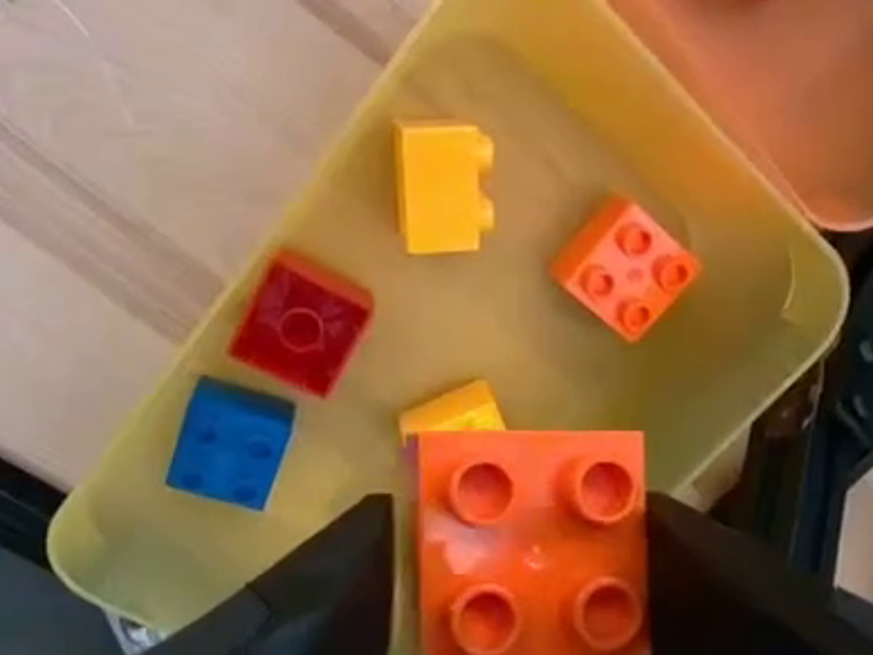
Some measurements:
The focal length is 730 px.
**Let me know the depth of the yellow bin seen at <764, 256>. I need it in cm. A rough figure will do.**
21cm.

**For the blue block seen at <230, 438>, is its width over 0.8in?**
Yes.

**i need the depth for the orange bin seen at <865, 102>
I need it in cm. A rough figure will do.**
22cm.

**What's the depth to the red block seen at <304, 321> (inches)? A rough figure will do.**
8in.

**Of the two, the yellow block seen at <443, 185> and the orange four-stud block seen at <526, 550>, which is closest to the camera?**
The orange four-stud block.

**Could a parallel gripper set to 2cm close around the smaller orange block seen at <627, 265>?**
No.

